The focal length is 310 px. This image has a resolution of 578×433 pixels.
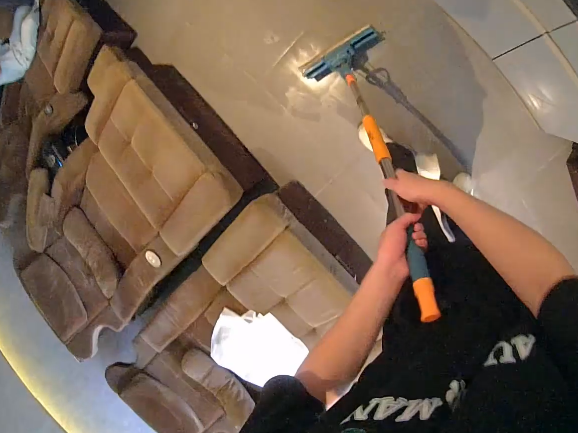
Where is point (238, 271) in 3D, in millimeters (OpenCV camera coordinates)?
(-214, 228, 1262)

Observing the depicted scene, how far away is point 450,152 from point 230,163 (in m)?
0.977

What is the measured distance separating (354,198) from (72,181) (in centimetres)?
163.8

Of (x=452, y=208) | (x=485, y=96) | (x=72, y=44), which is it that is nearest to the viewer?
(x=452, y=208)

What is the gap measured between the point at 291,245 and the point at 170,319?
0.890 m

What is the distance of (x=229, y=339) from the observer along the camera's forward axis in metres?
1.407

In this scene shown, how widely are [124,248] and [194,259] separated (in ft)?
1.610

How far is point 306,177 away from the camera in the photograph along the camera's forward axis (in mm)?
1501

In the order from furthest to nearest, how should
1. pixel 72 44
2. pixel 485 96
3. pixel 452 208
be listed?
pixel 72 44
pixel 485 96
pixel 452 208

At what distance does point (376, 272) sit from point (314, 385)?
0.192 meters

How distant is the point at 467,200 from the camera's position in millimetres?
388

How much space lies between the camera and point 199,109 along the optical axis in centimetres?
148.1

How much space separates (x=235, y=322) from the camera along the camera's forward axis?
4.513 ft

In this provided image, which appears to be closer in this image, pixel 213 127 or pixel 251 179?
pixel 251 179

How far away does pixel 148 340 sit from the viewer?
1.632 m

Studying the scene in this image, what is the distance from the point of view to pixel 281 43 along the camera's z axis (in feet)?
4.158

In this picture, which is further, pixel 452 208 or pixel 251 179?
pixel 251 179

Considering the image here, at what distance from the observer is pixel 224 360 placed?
1464 mm

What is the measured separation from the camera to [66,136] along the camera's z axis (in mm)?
1488

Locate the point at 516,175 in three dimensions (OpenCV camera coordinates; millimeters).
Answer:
(1028, -208, 1110)

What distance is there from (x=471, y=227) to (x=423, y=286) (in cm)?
11.2

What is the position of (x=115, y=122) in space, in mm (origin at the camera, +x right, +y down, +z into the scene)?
(-831, -463, 1259)
